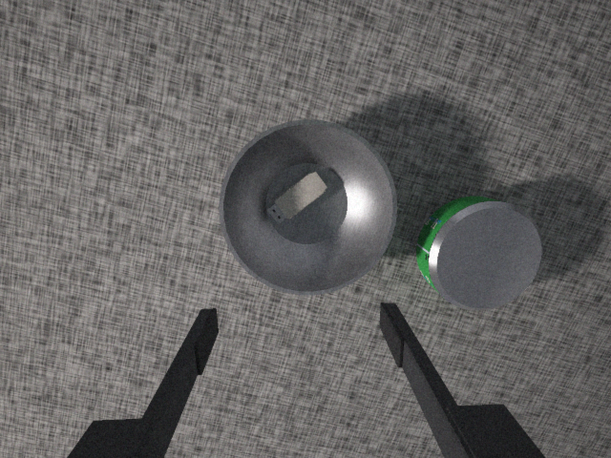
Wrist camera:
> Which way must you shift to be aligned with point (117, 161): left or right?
left
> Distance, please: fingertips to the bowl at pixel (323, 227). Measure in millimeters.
131
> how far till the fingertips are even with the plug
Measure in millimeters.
121
